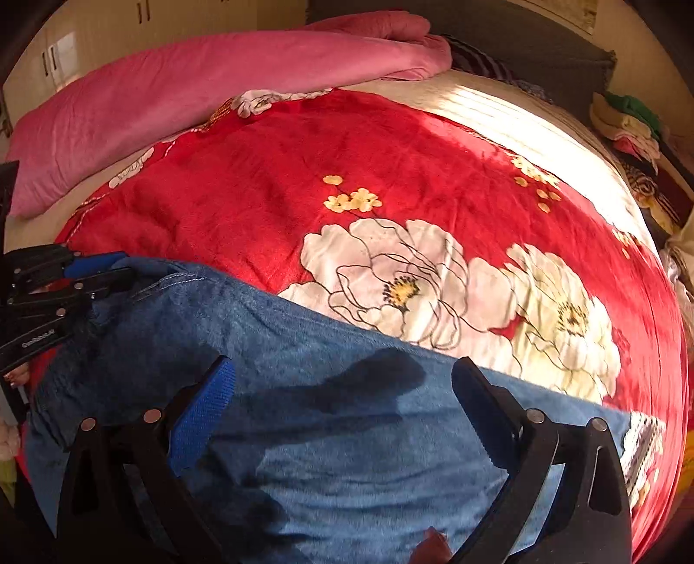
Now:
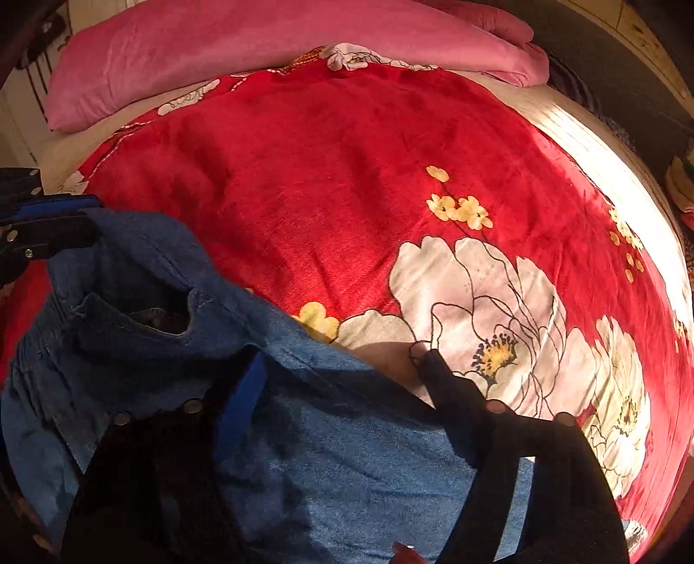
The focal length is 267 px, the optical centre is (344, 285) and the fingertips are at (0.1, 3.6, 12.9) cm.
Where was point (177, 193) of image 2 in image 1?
[143, 244]
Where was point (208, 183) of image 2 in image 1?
[164, 232]
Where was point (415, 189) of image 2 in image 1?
[314, 196]
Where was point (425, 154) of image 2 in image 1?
[322, 167]
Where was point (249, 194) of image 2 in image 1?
[195, 231]
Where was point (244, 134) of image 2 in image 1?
[184, 189]
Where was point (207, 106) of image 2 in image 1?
[148, 173]
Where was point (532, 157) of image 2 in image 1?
[422, 140]
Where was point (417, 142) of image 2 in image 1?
[316, 159]
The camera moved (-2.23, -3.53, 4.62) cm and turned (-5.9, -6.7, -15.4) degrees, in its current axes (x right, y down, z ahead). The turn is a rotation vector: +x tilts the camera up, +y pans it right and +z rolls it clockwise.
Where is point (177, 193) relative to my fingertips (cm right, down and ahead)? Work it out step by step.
Same point in image 1: (143, 244)
Lens distortion: too large to triangulate
Depth by eye ≈ 15.1 cm
Right of the camera ≈ -11.6 cm
Down from the camera ≈ -6.4 cm
Offset = (right, down, depth) - fingertips = (-11.6, -6.4, 15.1) - (0.1, 3.6, 12.9) = (-11.7, -10.0, 2.2) cm
Between the fingers? no
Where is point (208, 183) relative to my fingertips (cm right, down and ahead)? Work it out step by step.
Same point in image 1: (164, 232)
Lens distortion: too large to triangulate
Depth by eye ≈ 14.9 cm
Right of the camera ≈ -8.9 cm
Down from the camera ≈ -6.7 cm
Offset = (right, down, depth) - fingertips = (-8.9, -6.7, 14.9) - (0.1, 3.6, 12.9) = (-9.0, -10.3, 2.0) cm
Between the fingers? no
